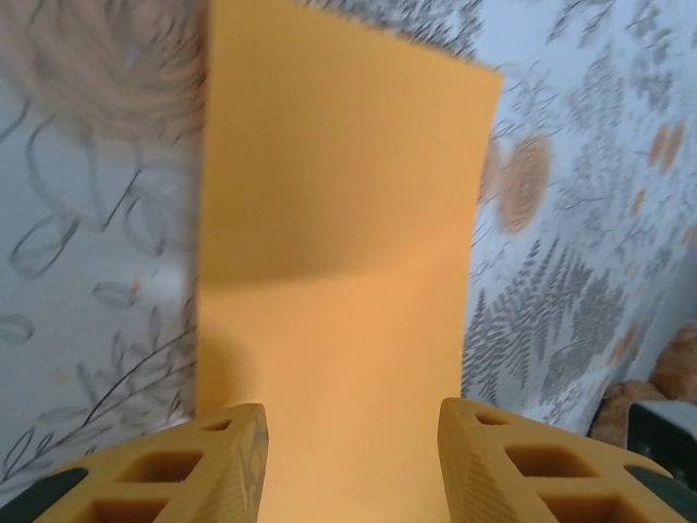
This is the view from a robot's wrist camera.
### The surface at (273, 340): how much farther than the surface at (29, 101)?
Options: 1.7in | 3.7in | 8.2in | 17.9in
1.7in

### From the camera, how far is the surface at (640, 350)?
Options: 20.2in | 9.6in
20.2in

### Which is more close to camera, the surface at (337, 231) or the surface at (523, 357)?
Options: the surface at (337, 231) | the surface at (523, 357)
the surface at (337, 231)

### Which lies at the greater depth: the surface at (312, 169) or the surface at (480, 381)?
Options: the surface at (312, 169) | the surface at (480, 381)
the surface at (480, 381)

